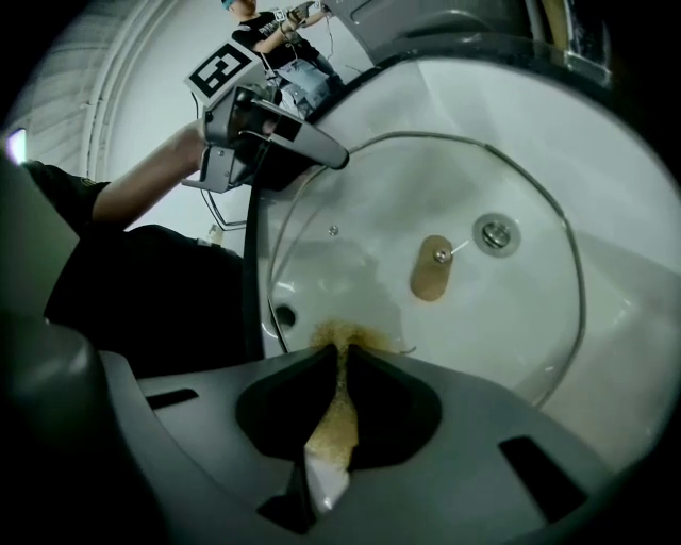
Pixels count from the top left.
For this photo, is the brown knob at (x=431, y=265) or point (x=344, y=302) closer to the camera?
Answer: the brown knob at (x=431, y=265)
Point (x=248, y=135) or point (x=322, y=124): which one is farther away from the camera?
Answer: point (x=322, y=124)
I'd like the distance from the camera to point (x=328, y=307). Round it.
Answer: around 6 inches
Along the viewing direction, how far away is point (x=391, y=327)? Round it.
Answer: around 6 inches
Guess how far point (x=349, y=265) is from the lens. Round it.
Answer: around 7 inches
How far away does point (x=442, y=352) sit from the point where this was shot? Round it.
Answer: around 5 inches
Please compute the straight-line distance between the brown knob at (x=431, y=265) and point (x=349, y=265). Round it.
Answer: around 3 inches
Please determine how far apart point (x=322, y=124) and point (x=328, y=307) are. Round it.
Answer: around 10 inches
